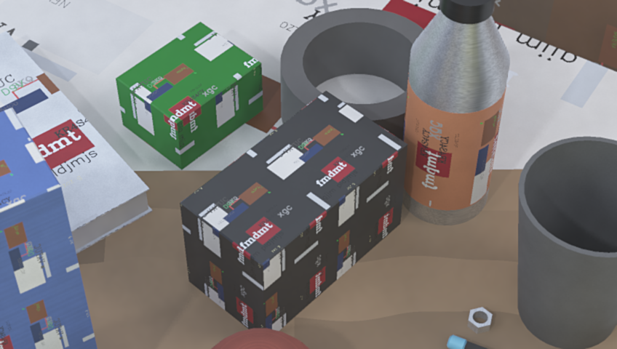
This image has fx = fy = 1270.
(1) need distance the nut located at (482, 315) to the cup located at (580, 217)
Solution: Somewhere around 8.1 centimetres.
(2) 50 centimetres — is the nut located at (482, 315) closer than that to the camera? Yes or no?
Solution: No.
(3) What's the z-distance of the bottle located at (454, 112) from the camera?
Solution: The depth is 71.6 centimetres.
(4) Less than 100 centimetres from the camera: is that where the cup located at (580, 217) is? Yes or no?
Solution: Yes.
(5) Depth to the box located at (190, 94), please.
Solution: About 80.6 centimetres from the camera.
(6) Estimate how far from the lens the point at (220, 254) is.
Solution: That's 70.9 centimetres.
